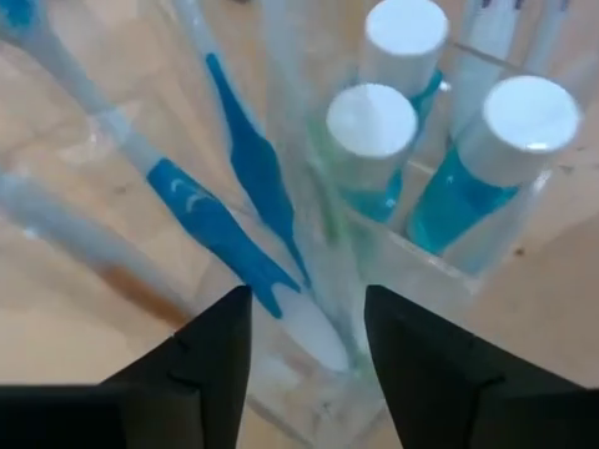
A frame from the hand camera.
### If a reach ended at the white lid at (513, 141) instead of the toothbrush at (11, 19), which way must the arm go to fix it, right or left?
Left

### Which side of the toothbrush at (11, 19) needs a block so the white lid at (513, 141) can't slide sideways into it, left or right, from the camera's view?
Right

### If the photo were rotated 90 degrees clockwise, which would be further left: the white lid at (513, 141) or the toothbrush at (11, 19)?
The white lid

### With only the camera's flash lighting them and equally reflective surfaces, which should I tell someone will look dimmer, the white lid at (513, 141) or the toothbrush at (11, 19)?
The toothbrush

